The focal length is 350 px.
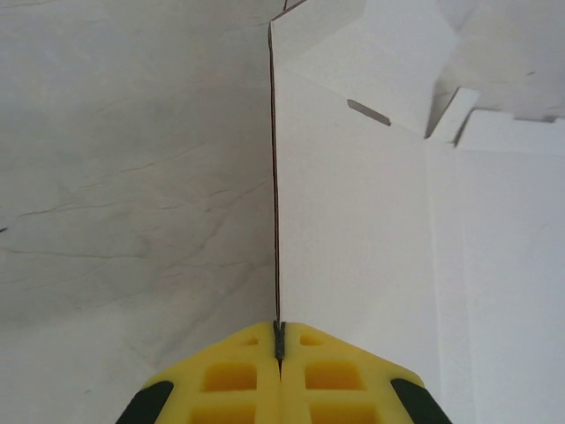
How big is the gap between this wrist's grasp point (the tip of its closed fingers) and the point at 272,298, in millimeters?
88

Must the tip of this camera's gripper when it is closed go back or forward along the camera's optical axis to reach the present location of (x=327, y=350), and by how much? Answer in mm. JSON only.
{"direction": "back", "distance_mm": 18}

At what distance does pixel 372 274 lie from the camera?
0.613ft

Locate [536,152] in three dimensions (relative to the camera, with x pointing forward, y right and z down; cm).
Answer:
(24.2, 18.2, -4.3)

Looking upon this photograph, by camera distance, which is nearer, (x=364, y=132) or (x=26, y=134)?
(x=26, y=134)

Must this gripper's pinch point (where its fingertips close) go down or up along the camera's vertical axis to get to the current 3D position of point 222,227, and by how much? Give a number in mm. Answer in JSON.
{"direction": "up", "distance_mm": 28}

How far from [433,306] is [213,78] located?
0.584 ft

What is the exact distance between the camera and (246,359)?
7.2 centimetres

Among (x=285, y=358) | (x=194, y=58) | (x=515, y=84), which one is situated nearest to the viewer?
(x=285, y=358)

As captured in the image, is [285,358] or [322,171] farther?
[322,171]

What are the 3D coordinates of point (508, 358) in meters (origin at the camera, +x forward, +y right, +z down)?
(0.214, 0.145, 0.091)

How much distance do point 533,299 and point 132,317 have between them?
0.807 feet

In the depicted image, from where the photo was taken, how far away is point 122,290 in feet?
0.527

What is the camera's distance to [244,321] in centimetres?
17.5

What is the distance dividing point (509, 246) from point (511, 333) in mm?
55

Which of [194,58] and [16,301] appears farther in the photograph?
[194,58]

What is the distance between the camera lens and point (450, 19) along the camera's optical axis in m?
0.234

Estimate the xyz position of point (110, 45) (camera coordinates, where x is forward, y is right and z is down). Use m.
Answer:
(0.171, -0.083, -0.083)

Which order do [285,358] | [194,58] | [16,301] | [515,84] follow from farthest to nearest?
[515,84] > [194,58] > [16,301] > [285,358]

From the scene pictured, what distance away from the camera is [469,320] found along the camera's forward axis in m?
0.208

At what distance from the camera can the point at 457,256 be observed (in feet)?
0.691

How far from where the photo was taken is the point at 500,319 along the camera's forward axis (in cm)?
21.6

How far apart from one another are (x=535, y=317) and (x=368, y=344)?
0.129m

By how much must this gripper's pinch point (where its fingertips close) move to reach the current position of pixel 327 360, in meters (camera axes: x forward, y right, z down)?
(-0.021, 0.010, -0.005)

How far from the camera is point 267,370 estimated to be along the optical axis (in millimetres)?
67

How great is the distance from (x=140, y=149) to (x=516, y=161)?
0.240 meters

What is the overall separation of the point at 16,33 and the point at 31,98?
32 millimetres
